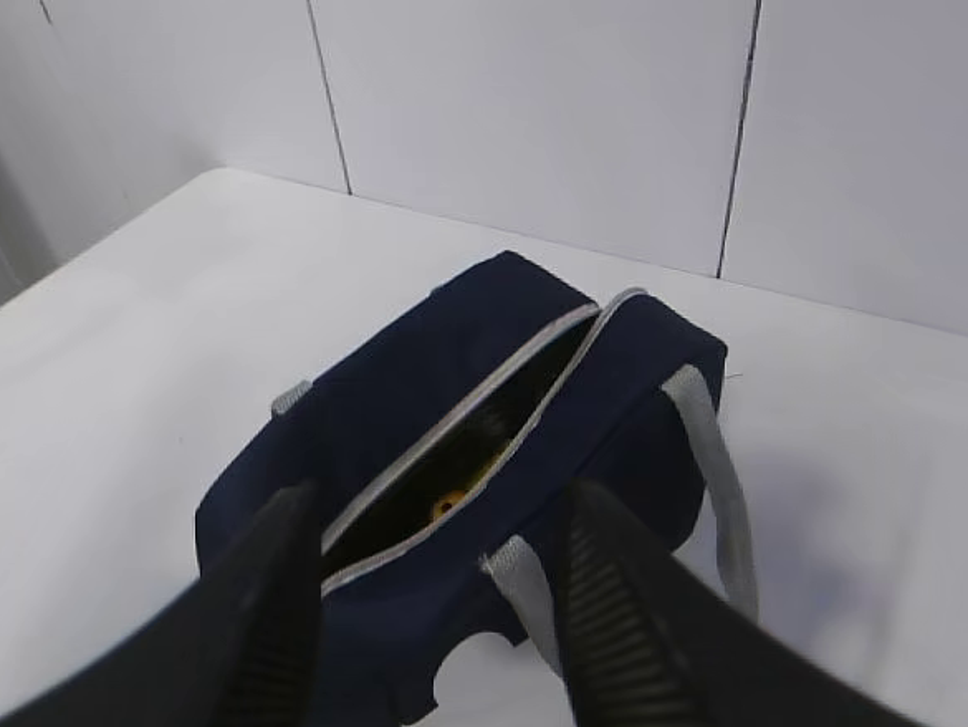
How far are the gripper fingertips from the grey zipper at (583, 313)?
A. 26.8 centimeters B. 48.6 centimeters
A
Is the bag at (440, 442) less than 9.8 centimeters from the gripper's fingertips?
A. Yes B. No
B
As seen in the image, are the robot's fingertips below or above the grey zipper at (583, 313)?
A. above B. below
B
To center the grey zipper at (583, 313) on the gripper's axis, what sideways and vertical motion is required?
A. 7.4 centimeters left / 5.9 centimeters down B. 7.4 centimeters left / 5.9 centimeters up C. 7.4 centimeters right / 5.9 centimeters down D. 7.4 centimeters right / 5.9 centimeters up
C
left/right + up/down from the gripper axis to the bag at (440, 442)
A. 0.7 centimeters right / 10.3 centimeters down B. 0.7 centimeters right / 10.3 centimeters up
A
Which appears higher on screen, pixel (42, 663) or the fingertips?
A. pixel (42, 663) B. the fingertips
B
